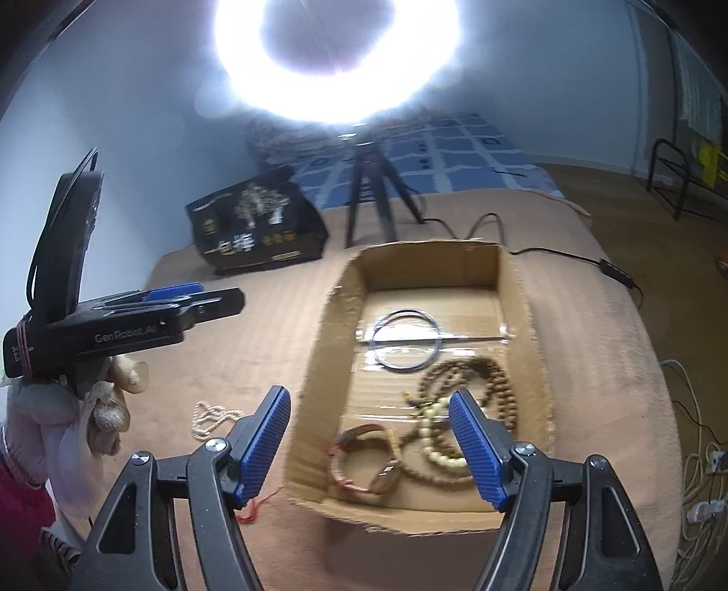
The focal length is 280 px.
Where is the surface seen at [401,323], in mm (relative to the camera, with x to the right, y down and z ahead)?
(38, 8, 298)

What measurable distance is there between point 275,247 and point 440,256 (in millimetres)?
263

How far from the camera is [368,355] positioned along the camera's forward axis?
0.931 feet

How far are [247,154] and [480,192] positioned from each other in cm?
98.3

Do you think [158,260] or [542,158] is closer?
[158,260]

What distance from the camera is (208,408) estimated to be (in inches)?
11.40

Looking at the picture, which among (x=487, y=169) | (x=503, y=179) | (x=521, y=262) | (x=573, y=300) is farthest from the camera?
(x=487, y=169)

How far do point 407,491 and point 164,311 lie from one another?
0.206 m

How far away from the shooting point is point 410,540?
0.539 feet

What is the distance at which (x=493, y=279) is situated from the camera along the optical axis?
295 millimetres

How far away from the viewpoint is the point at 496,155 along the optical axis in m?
0.622

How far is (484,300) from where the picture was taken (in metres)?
0.291

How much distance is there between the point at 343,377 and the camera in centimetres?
26.1

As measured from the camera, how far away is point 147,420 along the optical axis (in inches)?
11.75

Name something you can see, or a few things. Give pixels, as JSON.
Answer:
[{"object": "pale bead string", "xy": [437, 448]}, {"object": "brown bracelet", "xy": [364, 464]}, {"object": "cardboard box", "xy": [523, 291]}, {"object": "thin metal bangle", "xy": [405, 338]}]

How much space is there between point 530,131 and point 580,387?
5.326 feet

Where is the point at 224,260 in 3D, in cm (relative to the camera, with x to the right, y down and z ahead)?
(-25.5, -10.1, 44.9)

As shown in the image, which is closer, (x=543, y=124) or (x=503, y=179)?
(x=503, y=179)
